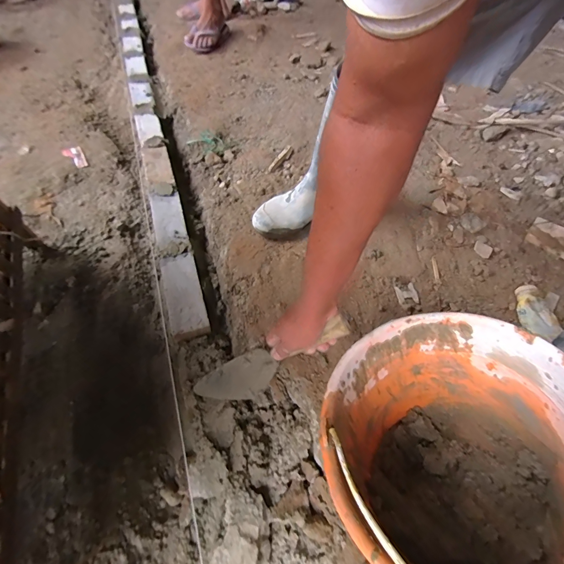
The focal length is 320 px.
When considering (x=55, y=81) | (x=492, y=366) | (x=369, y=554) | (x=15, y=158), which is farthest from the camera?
(x=55, y=81)

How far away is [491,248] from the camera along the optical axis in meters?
0.769

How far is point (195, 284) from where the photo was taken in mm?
693

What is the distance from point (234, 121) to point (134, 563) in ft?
3.701

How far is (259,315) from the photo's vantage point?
64.1 centimetres

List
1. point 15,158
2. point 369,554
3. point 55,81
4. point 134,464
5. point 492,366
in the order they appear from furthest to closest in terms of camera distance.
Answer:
point 55,81 > point 15,158 > point 134,464 > point 492,366 > point 369,554

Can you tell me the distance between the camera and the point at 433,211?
0.818 meters

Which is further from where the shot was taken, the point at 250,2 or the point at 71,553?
the point at 250,2

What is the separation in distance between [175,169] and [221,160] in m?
0.136

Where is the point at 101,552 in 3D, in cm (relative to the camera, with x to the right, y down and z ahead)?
(-27.2, 40.8, 48.3)

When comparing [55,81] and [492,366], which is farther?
[55,81]

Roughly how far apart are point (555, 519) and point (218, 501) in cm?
45.6

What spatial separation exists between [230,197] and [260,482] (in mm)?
660

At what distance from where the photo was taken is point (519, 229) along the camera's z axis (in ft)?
2.638

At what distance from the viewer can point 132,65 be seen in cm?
122.9

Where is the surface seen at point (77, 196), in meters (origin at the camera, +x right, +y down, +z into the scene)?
(-0.559, -0.232, 0.876)

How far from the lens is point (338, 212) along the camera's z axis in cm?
35.4

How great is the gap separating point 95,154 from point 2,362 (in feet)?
2.369

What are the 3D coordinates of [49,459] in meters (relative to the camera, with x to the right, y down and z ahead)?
(-0.383, 0.293, 0.528)

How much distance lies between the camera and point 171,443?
0.613 metres

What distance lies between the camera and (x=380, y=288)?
2.311 feet

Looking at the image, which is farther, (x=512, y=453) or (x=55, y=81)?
(x=55, y=81)

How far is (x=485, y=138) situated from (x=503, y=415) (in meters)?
0.930
